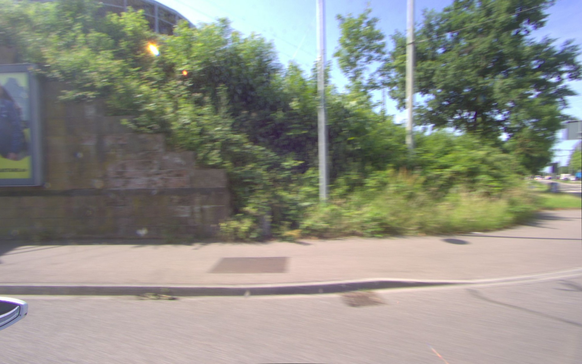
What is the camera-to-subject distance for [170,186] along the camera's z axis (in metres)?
7.32

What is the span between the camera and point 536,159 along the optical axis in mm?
27530

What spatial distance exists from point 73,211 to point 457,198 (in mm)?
10769

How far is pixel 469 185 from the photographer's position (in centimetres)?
1020

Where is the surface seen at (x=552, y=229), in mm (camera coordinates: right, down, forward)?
(7811, 1195, 8918)

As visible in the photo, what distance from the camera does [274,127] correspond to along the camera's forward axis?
10140 millimetres

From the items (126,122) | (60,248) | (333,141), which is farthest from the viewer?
(333,141)

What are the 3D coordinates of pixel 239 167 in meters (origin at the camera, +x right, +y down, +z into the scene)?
(-1.27, -0.46, 7.32)

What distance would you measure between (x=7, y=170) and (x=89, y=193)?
1.97m

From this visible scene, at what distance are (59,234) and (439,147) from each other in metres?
13.4

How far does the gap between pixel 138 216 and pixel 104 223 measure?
886 mm

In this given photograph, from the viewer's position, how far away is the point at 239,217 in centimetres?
714

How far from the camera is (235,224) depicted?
7.07 meters

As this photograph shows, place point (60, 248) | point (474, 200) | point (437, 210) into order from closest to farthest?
point (60, 248) < point (437, 210) < point (474, 200)

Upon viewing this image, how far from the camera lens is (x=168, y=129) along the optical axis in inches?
293

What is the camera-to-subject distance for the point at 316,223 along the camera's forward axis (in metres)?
7.10

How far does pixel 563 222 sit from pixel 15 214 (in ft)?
55.3

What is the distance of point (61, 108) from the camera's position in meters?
7.46

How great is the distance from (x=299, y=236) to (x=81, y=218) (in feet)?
17.8

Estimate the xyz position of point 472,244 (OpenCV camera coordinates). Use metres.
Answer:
(4.17, 1.26, 6.83)

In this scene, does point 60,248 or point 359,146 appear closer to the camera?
point 60,248

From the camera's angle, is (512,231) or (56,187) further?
(512,231)

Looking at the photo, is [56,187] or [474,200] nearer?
[56,187]
